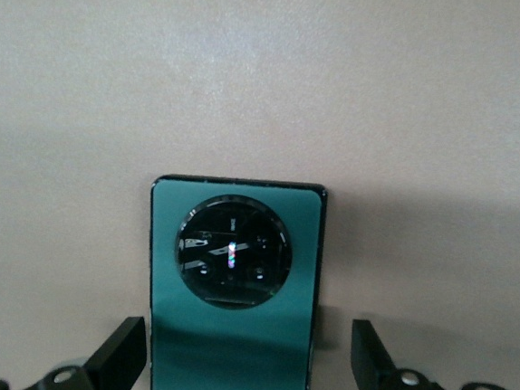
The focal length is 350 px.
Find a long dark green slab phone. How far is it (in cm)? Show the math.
Position in the image: (235, 243)
Endpoints: (151, 295), (316, 299)
Size in the image = sqrt((316 - 151)**2 + (299 - 295)**2) = 165 px
Real size ~ 6.9 cm
Distance from the camera = focal length * real size / size in the image = 350 * 6.9 / 165 = 14.6 cm
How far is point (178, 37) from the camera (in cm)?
14.2
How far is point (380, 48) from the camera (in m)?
0.138
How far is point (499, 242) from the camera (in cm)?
14.6
